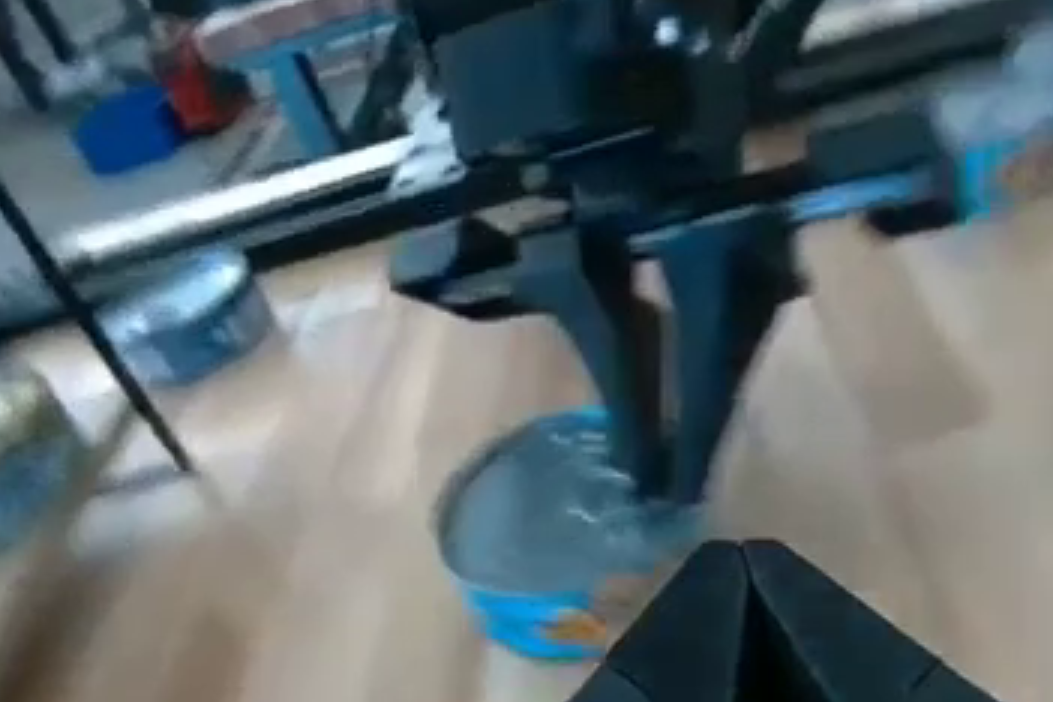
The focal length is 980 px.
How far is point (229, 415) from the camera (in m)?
0.478
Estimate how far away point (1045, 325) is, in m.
0.361
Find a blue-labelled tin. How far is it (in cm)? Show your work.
Position in the image: (556, 544)
Opposite edges: (475, 611), (623, 476)
Size in the image = √((623 - 475)² + (611 - 476)²) = 200 px
Physical size ≈ 6.1 cm
Depth = focal length × physical size / size in the image = 980 × 6.1 / 200 = 29.9 cm
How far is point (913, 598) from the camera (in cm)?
27.9
